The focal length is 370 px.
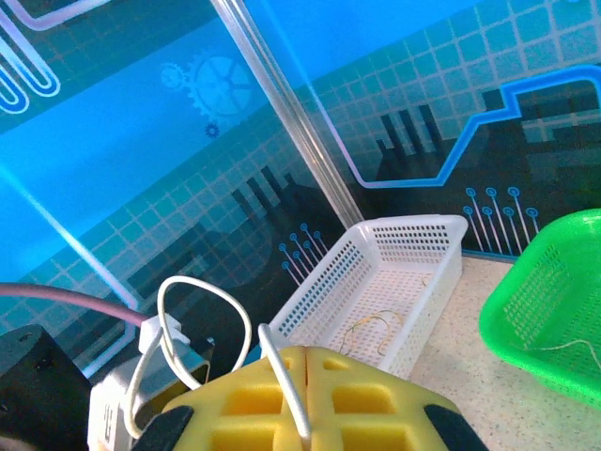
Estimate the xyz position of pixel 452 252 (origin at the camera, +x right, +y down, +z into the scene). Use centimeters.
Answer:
(23.1, 3.5, 56.4)

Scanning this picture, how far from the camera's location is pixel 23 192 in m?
0.584

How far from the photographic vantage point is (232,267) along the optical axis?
785 mm

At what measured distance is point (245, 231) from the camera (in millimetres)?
795

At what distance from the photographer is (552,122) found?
466 millimetres

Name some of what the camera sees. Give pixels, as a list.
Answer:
- yellowish cord [367, 319]

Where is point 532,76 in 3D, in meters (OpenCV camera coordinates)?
(0.286, -0.189, 0.449)

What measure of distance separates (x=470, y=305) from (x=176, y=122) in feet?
2.034

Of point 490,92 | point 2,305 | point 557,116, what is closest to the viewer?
point 557,116

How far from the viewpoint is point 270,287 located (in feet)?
2.746

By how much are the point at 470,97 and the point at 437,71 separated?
0.061 m

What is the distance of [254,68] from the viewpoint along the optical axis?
77.1 cm

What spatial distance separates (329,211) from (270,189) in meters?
0.169

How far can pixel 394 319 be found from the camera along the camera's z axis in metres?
0.648

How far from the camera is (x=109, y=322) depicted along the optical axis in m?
0.665

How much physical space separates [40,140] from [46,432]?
54.9 centimetres

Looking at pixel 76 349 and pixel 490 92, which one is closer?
pixel 490 92

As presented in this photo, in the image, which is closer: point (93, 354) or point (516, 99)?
point (516, 99)
